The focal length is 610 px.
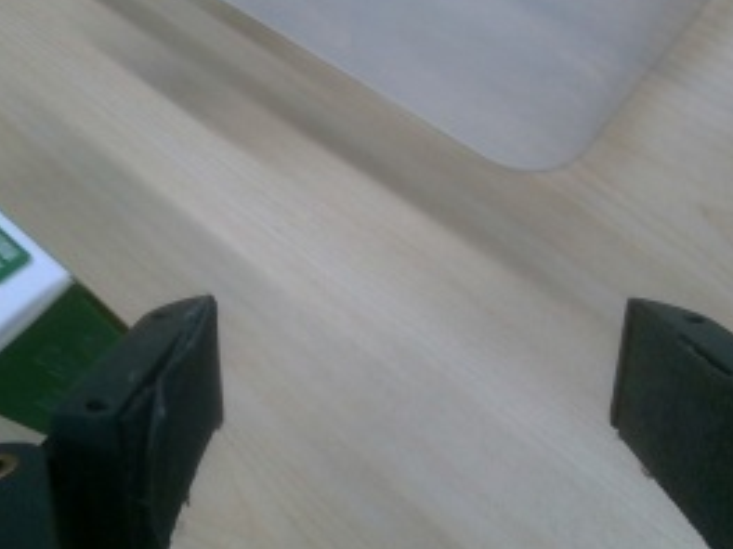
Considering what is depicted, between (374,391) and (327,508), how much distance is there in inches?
1.53

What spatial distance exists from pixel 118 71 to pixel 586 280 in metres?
0.21

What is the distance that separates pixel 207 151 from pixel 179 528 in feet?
0.46

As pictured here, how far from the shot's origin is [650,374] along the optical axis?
9.1 centimetres

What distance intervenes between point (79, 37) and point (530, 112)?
0.650 feet

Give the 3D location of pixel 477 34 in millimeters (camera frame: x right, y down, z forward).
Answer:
(48, -104, 266)

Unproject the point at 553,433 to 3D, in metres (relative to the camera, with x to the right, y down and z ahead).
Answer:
(0.059, 0.050, 0.190)

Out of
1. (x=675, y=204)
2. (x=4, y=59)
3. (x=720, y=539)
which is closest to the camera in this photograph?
(x=720, y=539)

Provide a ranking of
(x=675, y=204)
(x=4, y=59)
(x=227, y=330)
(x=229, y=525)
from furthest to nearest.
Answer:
(x=4, y=59)
(x=675, y=204)
(x=227, y=330)
(x=229, y=525)

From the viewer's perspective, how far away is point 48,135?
0.24 metres

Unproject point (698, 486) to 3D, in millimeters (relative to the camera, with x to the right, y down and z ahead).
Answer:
(44, 28, 80)

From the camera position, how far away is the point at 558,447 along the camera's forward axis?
18.8 centimetres

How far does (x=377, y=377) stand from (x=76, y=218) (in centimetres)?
12.8

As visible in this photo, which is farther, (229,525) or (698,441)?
(229,525)

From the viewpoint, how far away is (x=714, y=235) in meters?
0.22

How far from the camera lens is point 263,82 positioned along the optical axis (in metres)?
0.26

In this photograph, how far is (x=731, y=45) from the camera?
0.861 ft

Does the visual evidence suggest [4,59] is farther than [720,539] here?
Yes

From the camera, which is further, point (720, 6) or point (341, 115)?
point (720, 6)

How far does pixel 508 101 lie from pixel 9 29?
0.22 meters

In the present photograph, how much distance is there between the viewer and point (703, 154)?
0.24m

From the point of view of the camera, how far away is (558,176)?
0.23m

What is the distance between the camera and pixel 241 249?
220 mm
